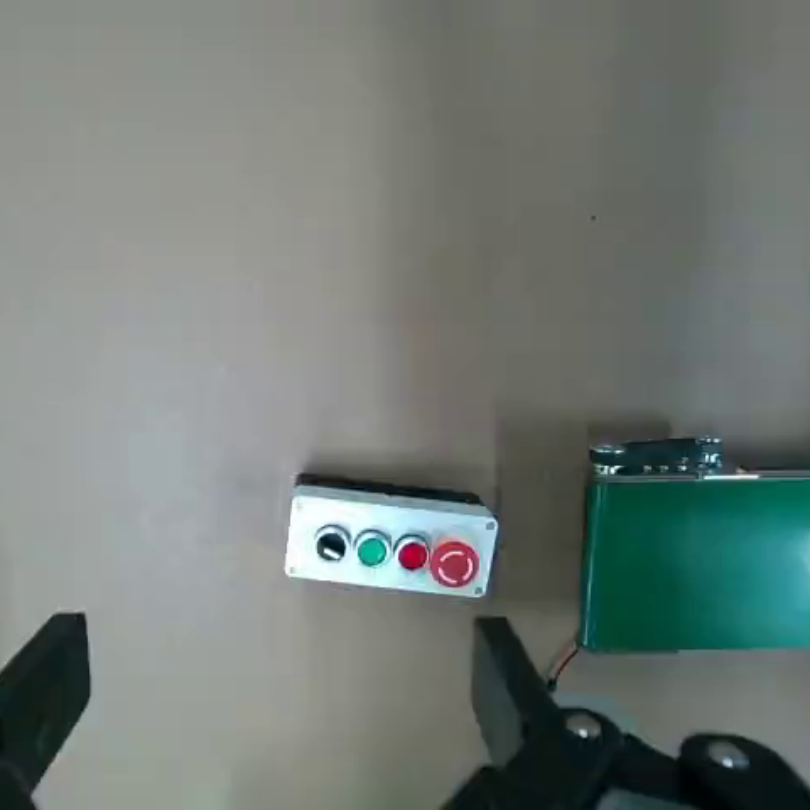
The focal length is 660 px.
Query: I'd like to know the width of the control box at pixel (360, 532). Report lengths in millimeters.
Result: Close to 89 mm.
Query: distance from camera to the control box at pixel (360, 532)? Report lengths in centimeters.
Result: About 54 cm from the camera.
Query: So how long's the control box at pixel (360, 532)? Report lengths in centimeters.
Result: It's 17 cm long.
